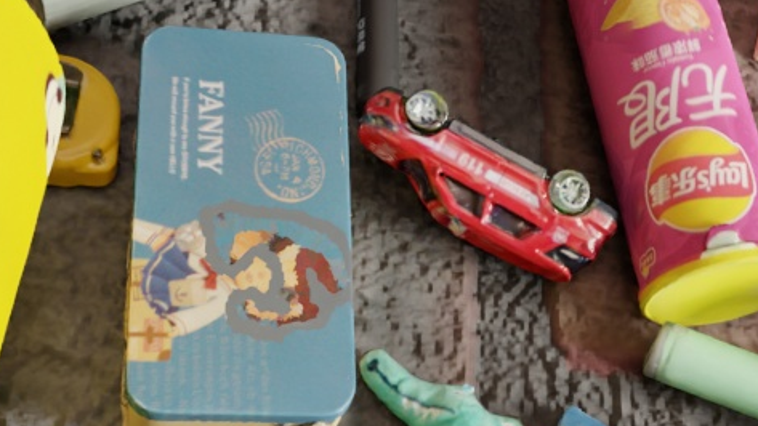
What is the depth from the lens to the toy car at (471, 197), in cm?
63.0
